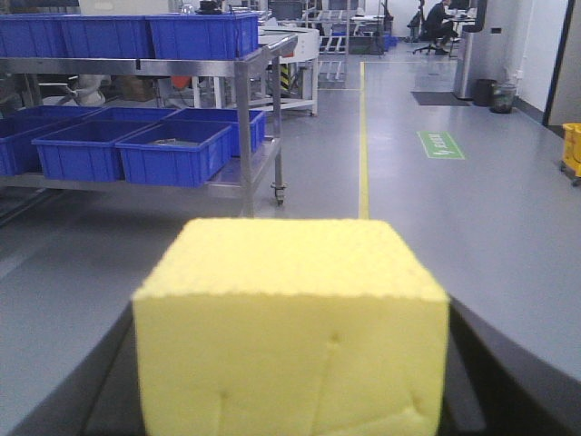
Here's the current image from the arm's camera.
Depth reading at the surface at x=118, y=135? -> 2190 mm
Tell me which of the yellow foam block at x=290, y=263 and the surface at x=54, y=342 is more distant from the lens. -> the surface at x=54, y=342
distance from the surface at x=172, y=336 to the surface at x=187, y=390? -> 10 mm
